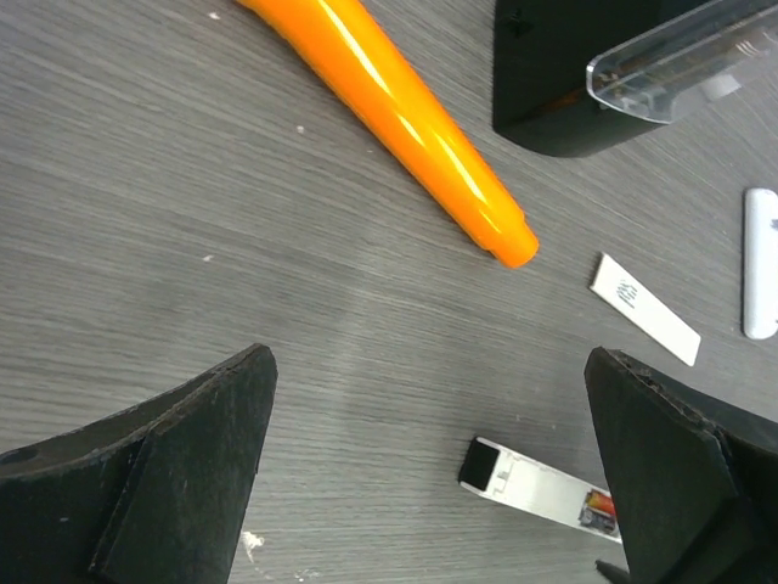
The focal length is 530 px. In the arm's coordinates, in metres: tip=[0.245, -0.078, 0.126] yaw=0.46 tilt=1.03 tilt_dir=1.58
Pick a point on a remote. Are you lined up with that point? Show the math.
Remote: pixel (530, 481)
Where the gripper would land if lowered vertically: (291, 334)
Error right in the image ≈ 0.134 m
Error up in the image ≈ -0.089 m
Image right, in the arm's axes = (cos(yaw), sin(yaw)) = (cos(0.46), sin(0.46)) = (0.896, 0.444)
Image up, in the arm's axes = (-sin(yaw), cos(yaw)) = (-0.444, 0.896)
Move = error right × image right + error up × image up = 0.134 × (0.896, 0.444) + (-0.089) × (-0.444, 0.896) = (0.160, -0.020) m
New position = tip + move = (0.245, -0.078) + (0.160, -0.020) = (0.405, -0.098) m
Length of the move = √(0.160² + (-0.020)²) = 0.161 m
Lined up (within 0.02 m)? 0.161 ≥ 0.02, so no
